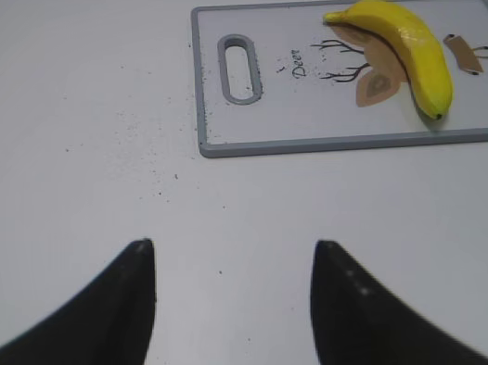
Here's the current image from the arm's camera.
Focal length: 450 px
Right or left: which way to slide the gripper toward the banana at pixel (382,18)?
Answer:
Pretty sure it's right.
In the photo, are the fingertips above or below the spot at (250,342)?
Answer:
The fingertips appear above the spot at (250,342) in the photo.
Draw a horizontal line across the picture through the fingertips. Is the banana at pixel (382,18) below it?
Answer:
No.
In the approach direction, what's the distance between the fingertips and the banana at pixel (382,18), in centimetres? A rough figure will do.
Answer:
Estimated 41 cm.
